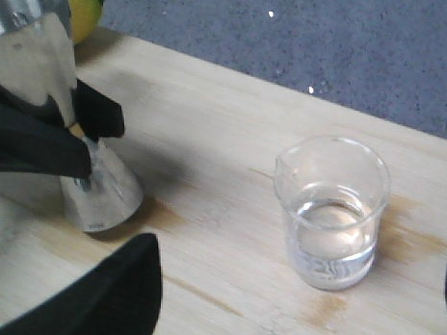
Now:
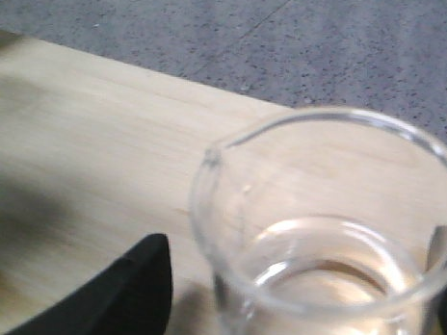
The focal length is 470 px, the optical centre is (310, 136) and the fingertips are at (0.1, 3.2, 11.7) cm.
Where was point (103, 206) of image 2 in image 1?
[207, 165]
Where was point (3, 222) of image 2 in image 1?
[154, 175]
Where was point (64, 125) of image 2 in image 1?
[170, 110]
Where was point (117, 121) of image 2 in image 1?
[202, 107]
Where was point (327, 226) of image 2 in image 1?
[330, 186]
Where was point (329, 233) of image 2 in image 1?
[332, 189]
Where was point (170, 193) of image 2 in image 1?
[243, 157]
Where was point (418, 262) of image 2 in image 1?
[372, 204]
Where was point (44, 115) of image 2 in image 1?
[156, 102]
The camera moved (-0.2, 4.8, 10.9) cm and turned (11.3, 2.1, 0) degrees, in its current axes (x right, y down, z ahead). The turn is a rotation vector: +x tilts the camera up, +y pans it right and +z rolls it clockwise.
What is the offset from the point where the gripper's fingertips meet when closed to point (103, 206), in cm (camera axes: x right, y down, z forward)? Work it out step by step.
Match in image 1: (207, 165)
Lens distortion: small
With the camera's turn undone = (207, 165) rotated by (-11.3, -2.1, 0) degrees = (185, 261)
Parallax in x = 185 - 103 = 82 px
Pixels from centre = 185 - 310 = -125 px
Depth = (focal length × move right - pixels from centre × move ahead) / parallax = (470 × (-0.2) - (-125) × 10.9) / 82 = (-94 - (-1362.5)) / 82 = 1268.5 / 82 = 15.5 cm
Right of the camera = (x - centre x) × depth / focal length = (103 - 310) × 15.5 / 470 = -6.8 cm
Down from the camera = (y - centre y) × depth / focal length = (206 - 136) × 15.5 / 470 = 2.3 cm
From the fingertips = (right, down, depth) - fingertips = (-6.8, 2.3, 15.5) - (0.1, 3.2, 11.7) = (-6.9, -0.9, 3.8) cm
Would the fingertips close on that exact spot? no
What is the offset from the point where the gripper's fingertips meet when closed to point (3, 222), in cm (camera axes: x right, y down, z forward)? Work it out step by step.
Match in image 1: (154, 175)
Lens distortion: small
With the camera's turn undone = (154, 175) rotated by (-11.3, -2.1, 0) degrees = (128, 272)
Parallax in x = 128 - 3 = 125 px
Pixels from centre = 128 - 310 = -182 px
Depth = (focal length × move right - pixels from centre × move ahead) / parallax = (470 × (-0.2) - (-182) × 10.9) / 125 = (-94 - (-1983.8)) / 125 = 1889.8 / 125 = 15.1 cm
Right of the camera = (x - centre x) × depth / focal length = (3 - 310) × 15.1 / 470 = -9.9 cm
Down from the camera = (y - centre y) × depth / focal length = (222 - 136) × 15.1 / 470 = 2.8 cm
From the fingertips = (right, down, depth) - fingertips = (-9.9, 2.8, 15.1) - (0.1, 3.2, 11.7) = (-10.0, -0.4, 3.4) cm
Would the fingertips close on that exact spot? no
